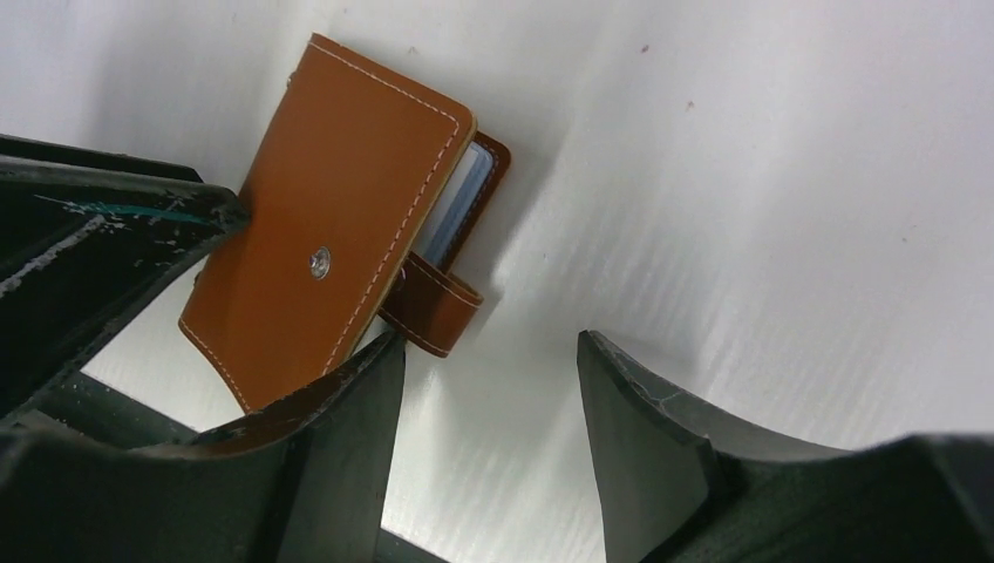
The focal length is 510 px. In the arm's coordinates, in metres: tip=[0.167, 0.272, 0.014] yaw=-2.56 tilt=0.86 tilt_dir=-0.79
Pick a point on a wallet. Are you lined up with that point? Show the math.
Wallet: at (367, 140)
Spot straight below the gripper: (494, 336)
Error right in the picture ≈ -0.023 m
Error up in the picture ≈ 0.053 m
Picture right, in the arm's axes = (cos(yaw), sin(yaw)) = (cos(-2.56), sin(-2.56)) = (-0.836, -0.549)
Picture up, in the arm's axes = (-sin(yaw), cos(yaw)) = (0.549, -0.836)
Move = error right × picture right + error up × picture up = -0.023 × (-0.836, -0.549) + 0.053 × (0.549, -0.836) = (0.048, -0.032) m
Goal = tip + move = (0.167, 0.272) + (0.048, -0.032) = (0.215, 0.240) m
Length of the move = √(0.048² + (-0.032)²) = 0.058 m
Lined up (within 0.02 m)? 0.058 ≥ 0.02, so no
